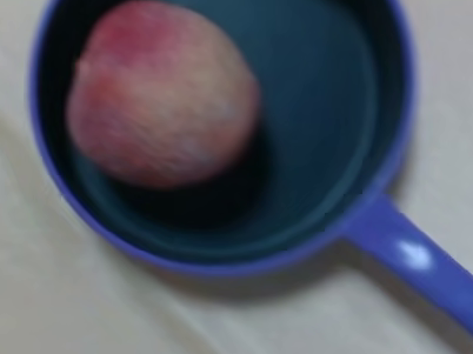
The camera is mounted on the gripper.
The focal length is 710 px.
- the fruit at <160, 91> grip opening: 6.8 cm.
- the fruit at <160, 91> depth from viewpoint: 24.2 cm.
